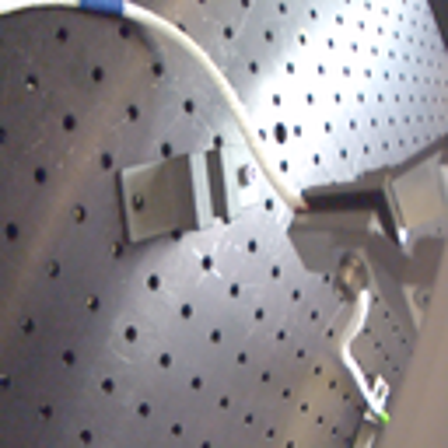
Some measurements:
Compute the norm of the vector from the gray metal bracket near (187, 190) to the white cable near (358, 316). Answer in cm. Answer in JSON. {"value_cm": 17.7}
